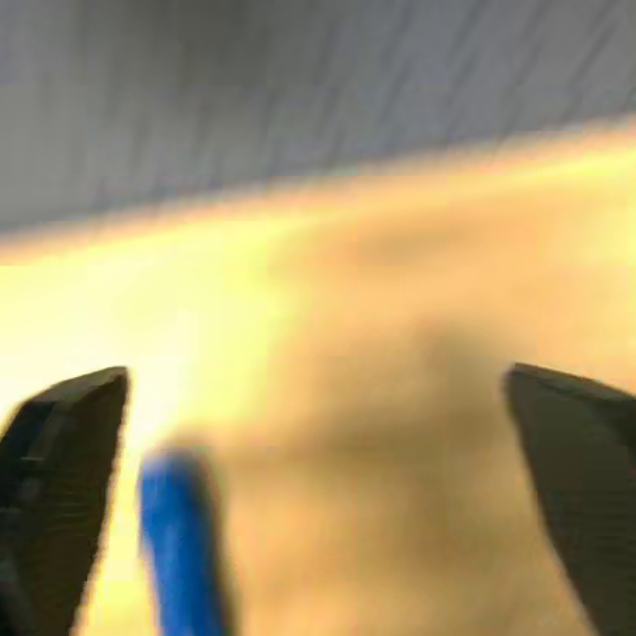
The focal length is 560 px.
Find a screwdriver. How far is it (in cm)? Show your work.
Position in the image: (180, 552)
Endpoints: (149, 566), (220, 557)
Span in the image = sqrt((220 - 149)**2 + (566 - 557)**2) = 72 px
Actual span ~ 2.2 cm
Distance = focal length * actual span / span in the image = 560 * 2.2 / 72 = 17.1 cm
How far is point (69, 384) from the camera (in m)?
0.087
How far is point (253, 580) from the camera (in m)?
0.168
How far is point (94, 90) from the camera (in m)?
0.205
